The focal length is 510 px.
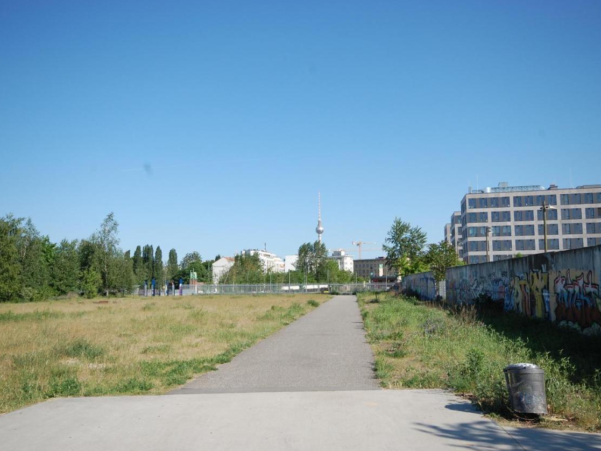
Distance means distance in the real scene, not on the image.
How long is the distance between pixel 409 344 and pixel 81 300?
6080cm

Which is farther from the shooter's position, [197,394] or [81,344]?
[81,344]

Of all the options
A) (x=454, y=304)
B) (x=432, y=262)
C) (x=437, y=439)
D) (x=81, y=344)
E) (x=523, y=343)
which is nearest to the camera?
(x=437, y=439)

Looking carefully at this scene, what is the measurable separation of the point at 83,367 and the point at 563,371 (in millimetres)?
10240

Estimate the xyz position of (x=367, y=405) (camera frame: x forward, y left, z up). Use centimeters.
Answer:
(741, -99, -265)

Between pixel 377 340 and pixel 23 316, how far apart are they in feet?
79.2

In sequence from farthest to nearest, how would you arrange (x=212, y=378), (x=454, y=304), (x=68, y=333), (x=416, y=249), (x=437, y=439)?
(x=416, y=249) → (x=454, y=304) → (x=68, y=333) → (x=212, y=378) → (x=437, y=439)

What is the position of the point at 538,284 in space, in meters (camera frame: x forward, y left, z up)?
(17.49, -8.32, -2.06)

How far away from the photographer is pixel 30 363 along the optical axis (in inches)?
478

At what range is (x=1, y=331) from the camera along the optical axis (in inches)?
832

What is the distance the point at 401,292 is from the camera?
55614 mm

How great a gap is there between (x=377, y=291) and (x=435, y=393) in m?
69.0

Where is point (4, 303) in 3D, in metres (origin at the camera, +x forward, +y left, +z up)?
(52.91, 30.61, -8.09)

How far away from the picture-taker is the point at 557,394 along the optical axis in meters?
6.88

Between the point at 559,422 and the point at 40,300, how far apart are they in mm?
71656

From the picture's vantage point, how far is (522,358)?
10.2 meters

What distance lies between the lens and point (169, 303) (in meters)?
50.3

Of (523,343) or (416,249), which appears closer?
(523,343)

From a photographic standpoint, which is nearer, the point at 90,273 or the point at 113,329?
the point at 113,329

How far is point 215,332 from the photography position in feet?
64.5

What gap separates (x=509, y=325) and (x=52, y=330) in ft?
59.2

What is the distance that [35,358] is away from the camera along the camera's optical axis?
12.6 meters

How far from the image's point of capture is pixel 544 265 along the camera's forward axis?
56.2 feet
